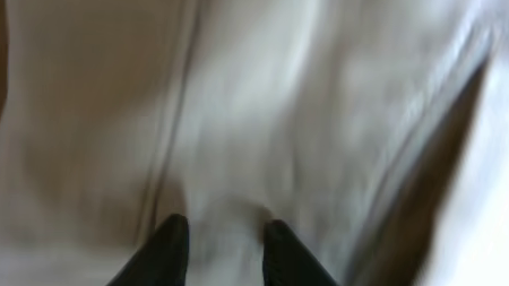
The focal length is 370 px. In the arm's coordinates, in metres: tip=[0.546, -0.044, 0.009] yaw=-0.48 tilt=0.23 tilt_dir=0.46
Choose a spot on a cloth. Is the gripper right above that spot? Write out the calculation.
Cloth: at (256, 39)
Spot straight below the gripper: (219, 206)
Error right in the picture ~ 0.009 m
Error up in the picture ~ 0.049 m
Picture right, in the arm's axes = (cos(yaw), sin(yaw)) = (cos(-0.48), sin(-0.48)) = (0.887, -0.462)
Picture up, in the arm's axes = (-sin(yaw), cos(yaw)) = (0.462, 0.887)
Move = error right * picture right + error up * picture up = 0.009 * (0.887, -0.462) + 0.049 * (0.462, 0.887) = (0.031, 0.039) m
Target = tip + move = (0.546, -0.044) + (0.031, 0.039) = (0.577, -0.005) m
Distance to move = sqrt(0.031**2 + 0.039**2) = 0.050 m
Lined up (within 0.02 m)? 0.050 >= 0.02, so no
